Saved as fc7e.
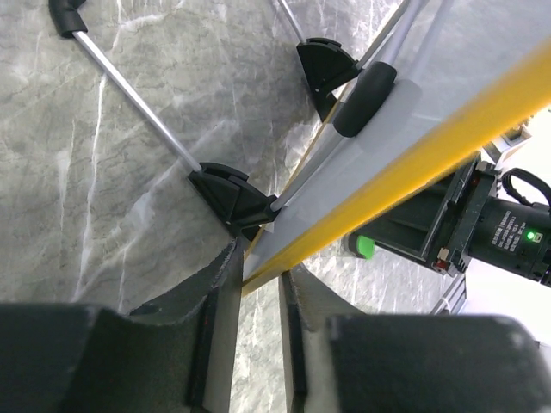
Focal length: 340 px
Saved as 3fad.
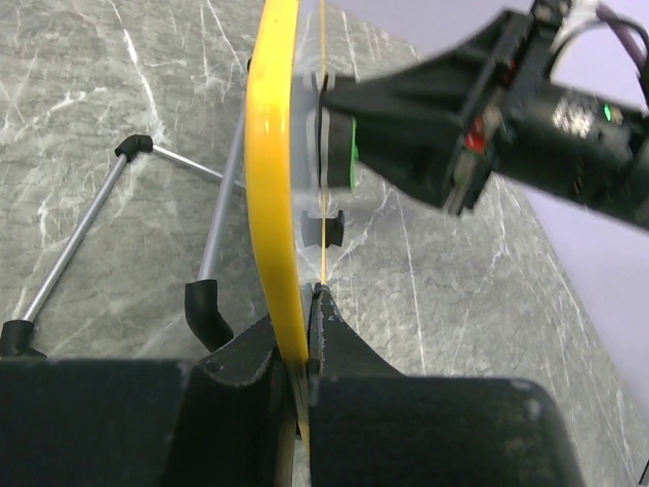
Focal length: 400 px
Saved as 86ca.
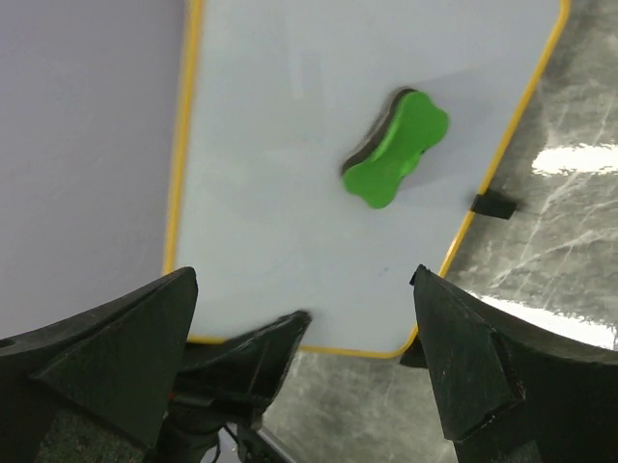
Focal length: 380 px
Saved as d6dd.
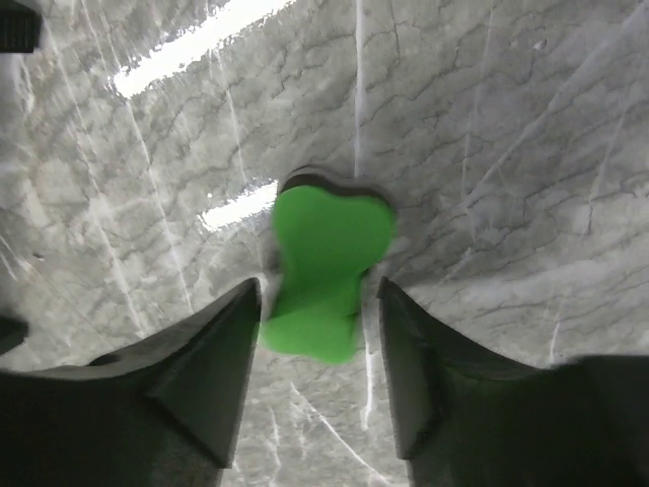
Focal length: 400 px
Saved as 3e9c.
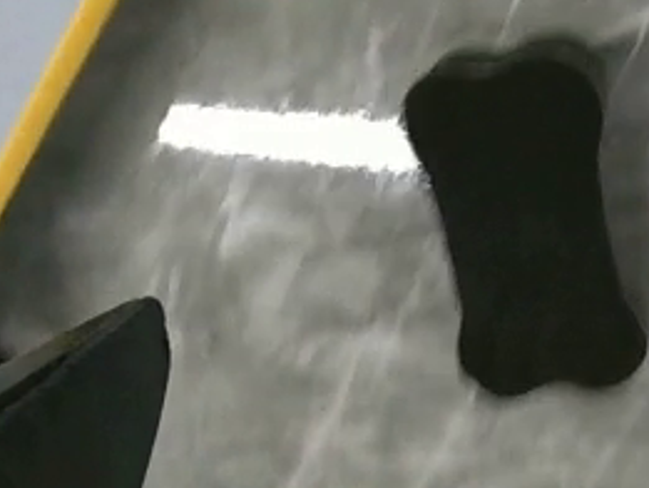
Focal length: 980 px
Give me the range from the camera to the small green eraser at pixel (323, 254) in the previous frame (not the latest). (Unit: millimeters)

127

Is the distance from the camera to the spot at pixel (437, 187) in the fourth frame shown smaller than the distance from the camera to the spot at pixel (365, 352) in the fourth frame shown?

Yes.

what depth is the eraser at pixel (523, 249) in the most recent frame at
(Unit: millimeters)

190

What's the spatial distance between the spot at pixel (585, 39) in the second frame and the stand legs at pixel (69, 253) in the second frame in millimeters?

811

